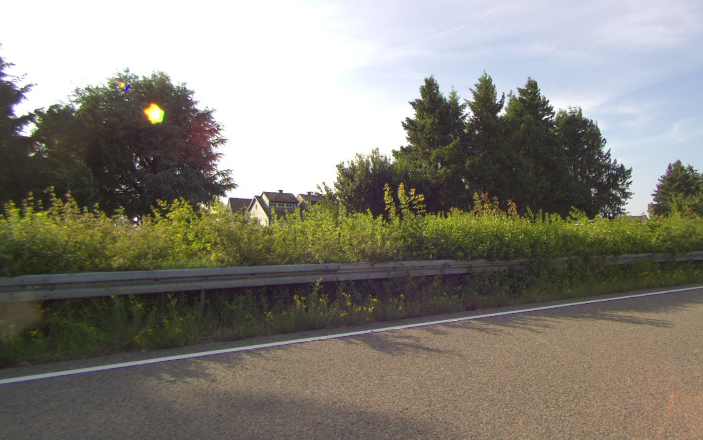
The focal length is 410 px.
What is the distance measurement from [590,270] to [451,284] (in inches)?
189

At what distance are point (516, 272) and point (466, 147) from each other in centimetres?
2793

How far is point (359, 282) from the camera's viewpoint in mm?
7959

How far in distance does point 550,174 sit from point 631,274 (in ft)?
101

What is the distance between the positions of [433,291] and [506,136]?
36002 mm

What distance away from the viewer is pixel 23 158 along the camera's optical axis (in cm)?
2066

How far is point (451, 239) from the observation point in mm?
8415

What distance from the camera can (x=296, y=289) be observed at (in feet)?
22.1

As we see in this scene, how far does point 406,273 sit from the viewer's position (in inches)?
294

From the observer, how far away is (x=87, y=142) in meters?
22.4

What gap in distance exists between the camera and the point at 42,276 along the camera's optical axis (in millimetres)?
4998

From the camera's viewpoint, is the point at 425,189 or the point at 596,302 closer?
the point at 596,302

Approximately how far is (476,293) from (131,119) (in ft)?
79.2

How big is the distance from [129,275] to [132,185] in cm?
2605

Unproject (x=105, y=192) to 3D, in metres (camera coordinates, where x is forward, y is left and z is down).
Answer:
(24.31, 14.38, -1.55)

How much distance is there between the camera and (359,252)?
24.8 ft

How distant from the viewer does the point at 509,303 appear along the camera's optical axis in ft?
25.1

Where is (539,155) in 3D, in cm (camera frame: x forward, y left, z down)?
(3956, -1826, -602)

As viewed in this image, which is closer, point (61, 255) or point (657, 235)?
point (61, 255)

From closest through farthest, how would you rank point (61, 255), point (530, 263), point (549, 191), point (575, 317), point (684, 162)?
point (61, 255), point (575, 317), point (530, 263), point (549, 191), point (684, 162)

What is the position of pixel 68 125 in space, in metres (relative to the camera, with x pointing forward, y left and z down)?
(21.14, 14.37, -4.61)

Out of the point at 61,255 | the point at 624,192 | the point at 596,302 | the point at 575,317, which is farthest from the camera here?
the point at 624,192
